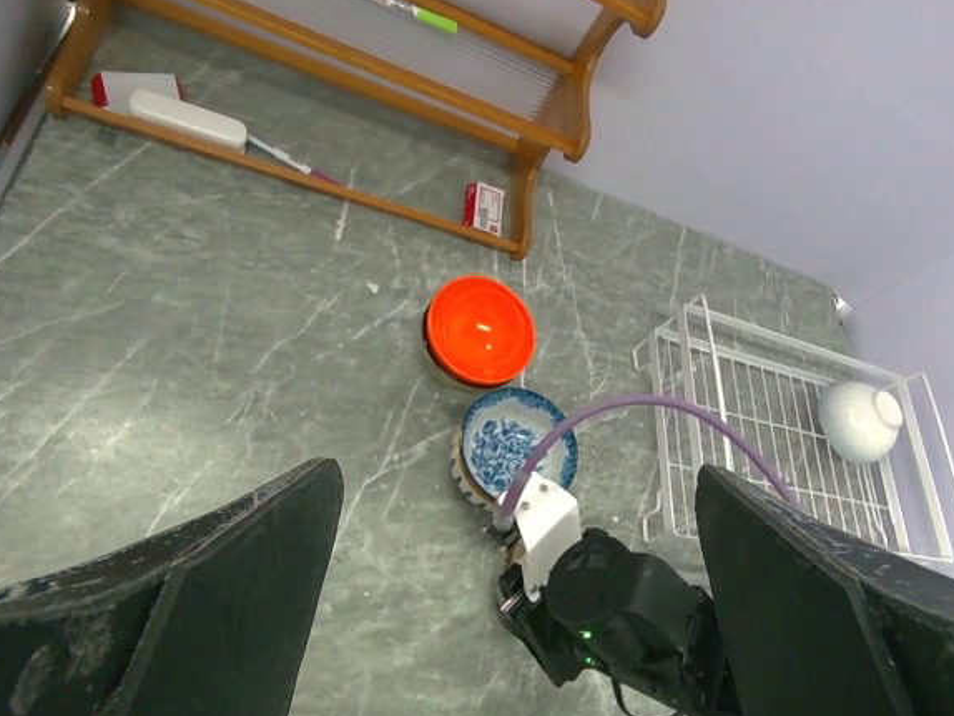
How far is the blue-and-white bowl at (507, 421) from where the picture was taken (cm)? Reply in plain English. Answer: 65.9 centimeters or so.
Estimate how far from the lens the white bowl at (861, 417) is. Answer in cm. Reply in plain English. Answer: Close to 85.1 centimeters.
What's the minimum gripper opening that fits around the white bowl at (861, 417) (cm)? Reply in plain English. Answer: The white bowl at (861, 417): about 10.2 centimeters.
Roughly how far is the white bowl at (861, 417) from the small red-and-white box at (484, 201) in the actual scene (cm)? Reply in plain English. Answer: My estimate is 56.2 centimeters.
